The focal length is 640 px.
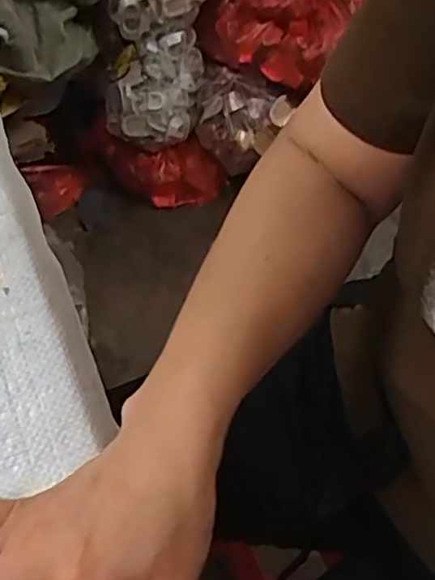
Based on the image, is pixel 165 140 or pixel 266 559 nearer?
pixel 266 559

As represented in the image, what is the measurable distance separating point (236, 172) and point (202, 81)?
18.8 cm

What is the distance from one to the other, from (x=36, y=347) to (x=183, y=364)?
0.100 m

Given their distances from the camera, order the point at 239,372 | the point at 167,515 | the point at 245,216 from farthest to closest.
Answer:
the point at 245,216 > the point at 239,372 > the point at 167,515

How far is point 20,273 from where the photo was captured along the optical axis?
0.376m

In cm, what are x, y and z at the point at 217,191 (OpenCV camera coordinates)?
(-0.2, -20.6, 136.6)

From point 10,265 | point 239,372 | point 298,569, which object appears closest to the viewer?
point 239,372

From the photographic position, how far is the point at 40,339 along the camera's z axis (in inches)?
13.82

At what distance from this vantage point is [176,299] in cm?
123.2

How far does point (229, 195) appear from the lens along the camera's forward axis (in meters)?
1.373

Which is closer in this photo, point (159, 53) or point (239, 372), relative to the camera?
point (239, 372)

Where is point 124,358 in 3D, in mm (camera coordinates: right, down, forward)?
(-172, 126, 1156)

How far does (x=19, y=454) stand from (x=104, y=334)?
0.878 meters

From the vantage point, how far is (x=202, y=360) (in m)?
0.293

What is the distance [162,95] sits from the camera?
1257mm

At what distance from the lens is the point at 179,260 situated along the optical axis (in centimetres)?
128.0

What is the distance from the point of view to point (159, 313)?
3.967 feet

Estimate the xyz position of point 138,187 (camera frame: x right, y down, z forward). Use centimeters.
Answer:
(-16.8, -21.4, 134.2)

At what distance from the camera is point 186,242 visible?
4.288ft

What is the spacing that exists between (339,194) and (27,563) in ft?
0.774

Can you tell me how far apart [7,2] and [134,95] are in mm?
293

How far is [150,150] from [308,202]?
3.321 feet

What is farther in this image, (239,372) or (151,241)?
(151,241)
